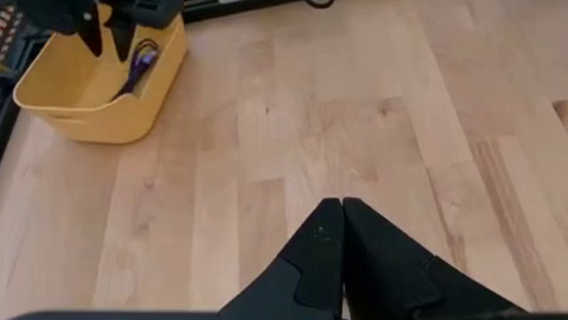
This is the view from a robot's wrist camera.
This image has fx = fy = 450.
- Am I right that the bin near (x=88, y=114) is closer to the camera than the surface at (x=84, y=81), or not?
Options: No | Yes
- Yes
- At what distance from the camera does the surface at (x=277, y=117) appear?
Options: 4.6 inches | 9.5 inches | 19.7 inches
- 19.7 inches
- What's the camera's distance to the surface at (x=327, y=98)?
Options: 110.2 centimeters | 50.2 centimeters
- 50.2 centimeters
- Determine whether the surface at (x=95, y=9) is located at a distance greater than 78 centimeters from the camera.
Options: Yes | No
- No
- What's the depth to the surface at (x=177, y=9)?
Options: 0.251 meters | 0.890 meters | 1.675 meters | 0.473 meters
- 0.473 meters
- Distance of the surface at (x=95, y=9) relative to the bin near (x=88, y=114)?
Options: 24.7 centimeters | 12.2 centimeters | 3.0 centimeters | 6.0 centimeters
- 12.2 centimeters
